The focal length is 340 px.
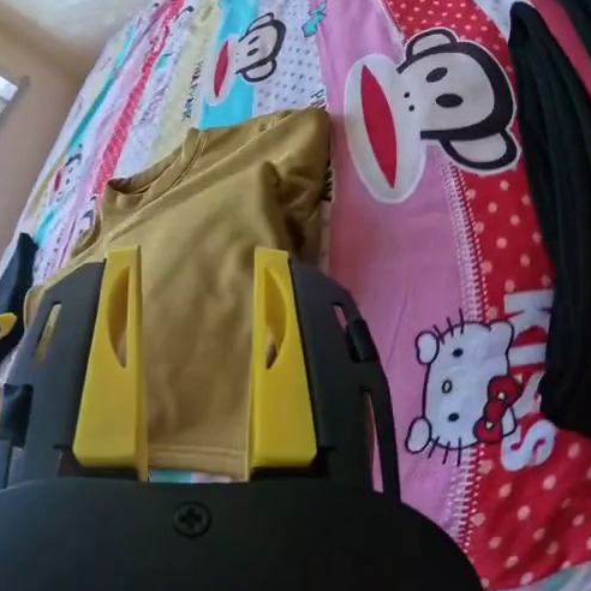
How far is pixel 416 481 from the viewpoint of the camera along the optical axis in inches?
7.98

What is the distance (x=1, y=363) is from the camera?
0.61 metres

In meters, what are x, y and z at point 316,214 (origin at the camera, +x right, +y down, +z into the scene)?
(0.022, -0.076, 0.322)

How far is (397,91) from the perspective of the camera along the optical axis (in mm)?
319

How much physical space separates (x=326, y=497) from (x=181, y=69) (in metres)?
0.82

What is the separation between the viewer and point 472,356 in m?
0.22

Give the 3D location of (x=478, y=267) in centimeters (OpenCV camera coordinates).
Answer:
(13.4, -1.7, 23.3)

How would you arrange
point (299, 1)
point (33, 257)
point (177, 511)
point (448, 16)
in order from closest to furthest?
point (177, 511) → point (448, 16) → point (299, 1) → point (33, 257)

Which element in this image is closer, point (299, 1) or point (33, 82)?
point (299, 1)

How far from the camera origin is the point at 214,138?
40.3 centimetres

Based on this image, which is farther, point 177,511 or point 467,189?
point 467,189

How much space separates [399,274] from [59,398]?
24.4 centimetres

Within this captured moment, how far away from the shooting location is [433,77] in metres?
0.30

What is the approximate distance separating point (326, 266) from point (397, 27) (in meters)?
0.32

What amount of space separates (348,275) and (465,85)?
221 mm

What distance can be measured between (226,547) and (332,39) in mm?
539

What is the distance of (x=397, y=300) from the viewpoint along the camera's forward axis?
0.838 ft

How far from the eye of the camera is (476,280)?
231 millimetres

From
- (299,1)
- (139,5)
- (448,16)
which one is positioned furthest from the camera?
(139,5)

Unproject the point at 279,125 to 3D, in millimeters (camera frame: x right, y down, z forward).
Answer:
(-10, -185, 345)

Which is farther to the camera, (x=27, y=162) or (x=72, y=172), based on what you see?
(x=27, y=162)

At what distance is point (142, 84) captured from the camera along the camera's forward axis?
0.73 metres

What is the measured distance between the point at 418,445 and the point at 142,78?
1.01 meters
